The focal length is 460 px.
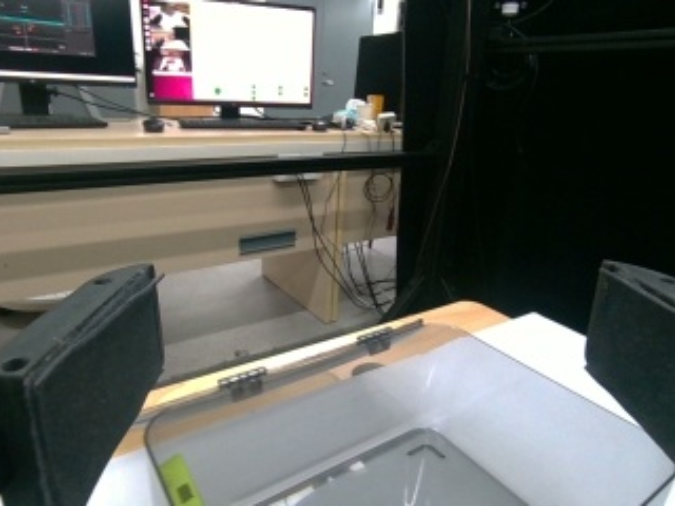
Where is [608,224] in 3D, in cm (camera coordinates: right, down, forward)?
(73.3, -7.7, 125.4)

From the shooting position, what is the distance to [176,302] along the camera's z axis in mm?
1912

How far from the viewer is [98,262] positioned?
1.28 metres

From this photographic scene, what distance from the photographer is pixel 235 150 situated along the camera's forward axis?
1.32 m

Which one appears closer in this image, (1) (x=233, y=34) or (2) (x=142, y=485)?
(2) (x=142, y=485)

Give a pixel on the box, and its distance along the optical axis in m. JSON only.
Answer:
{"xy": [425, 420], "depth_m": 0.385}

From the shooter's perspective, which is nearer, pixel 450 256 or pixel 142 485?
pixel 142 485

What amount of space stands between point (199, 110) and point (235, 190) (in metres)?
0.55

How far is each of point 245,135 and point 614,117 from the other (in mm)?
1012

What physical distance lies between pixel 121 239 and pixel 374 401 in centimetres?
115.8

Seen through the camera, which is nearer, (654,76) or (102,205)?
(654,76)

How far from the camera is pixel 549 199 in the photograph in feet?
4.56

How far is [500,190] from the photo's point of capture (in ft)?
4.92

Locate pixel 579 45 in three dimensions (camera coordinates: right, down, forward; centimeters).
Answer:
(58.6, -50.5, 112.1)

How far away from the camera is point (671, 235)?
3.714 ft

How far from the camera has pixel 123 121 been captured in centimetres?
151.7

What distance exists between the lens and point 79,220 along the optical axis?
47.63 inches

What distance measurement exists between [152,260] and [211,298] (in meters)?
0.63
